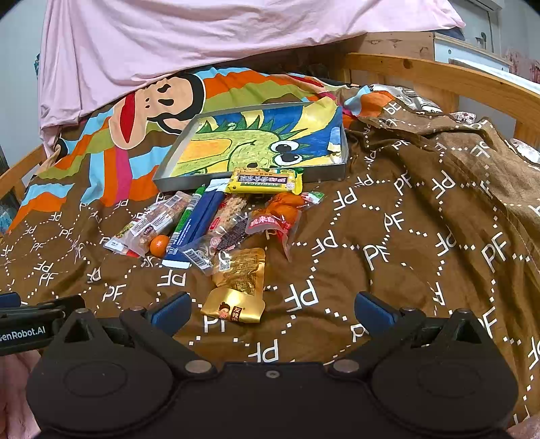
If the yellow bar were picked up and set down at the grey tray seen at (162, 180), which way would it have moved across the image: left or right?
=> left
Judging by depth from the camera, is the grey tray seen at (162, 180) farther or closer than the gold pouch?
=> farther
Regarding the picture, is the yellow bar down or up from the gold pouch?
=> up
Which way in the image, up or down, should the robot move the gold pouch to put it at the grey tray seen at (162, 180)?
=> up
What is the camera-frame offset (left/right, up/down, forward/back) of the blue packet seen at (192, 230) relative to the gold pouch seen at (238, 290)?
=> left 74 mm, then up 63 mm, then forward 78 mm
